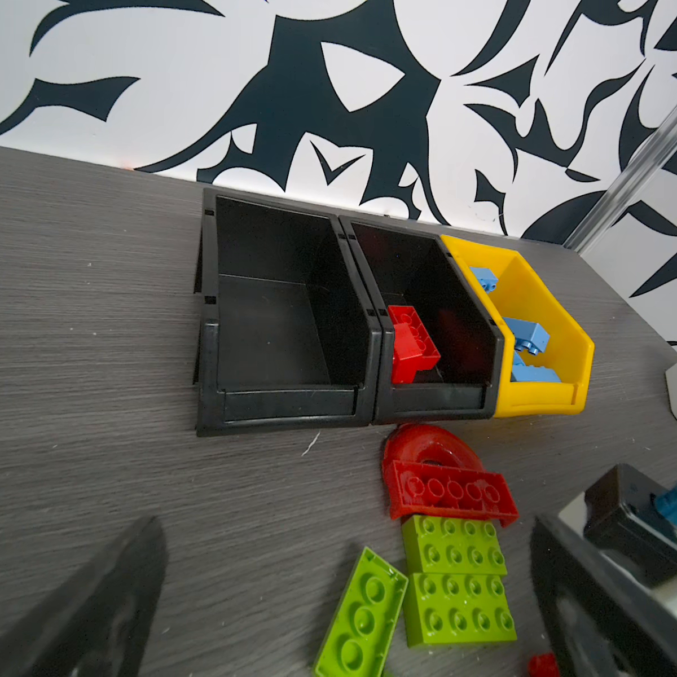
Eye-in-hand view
Prompt: Hey, quick one: is the lime brick at (354, 650) or the black tray at (290, 342) farther from the gripper's fingertips?
Response: black tray

Prompt: As the camera sees it, how much left or right, up or down, and forward or back does the yellow bin at (519, 299) need to travel to get to the black tray at (290, 342)? (in cm) Count right and down and forward as positive.
Response: -25.0, +4.1, -10.0

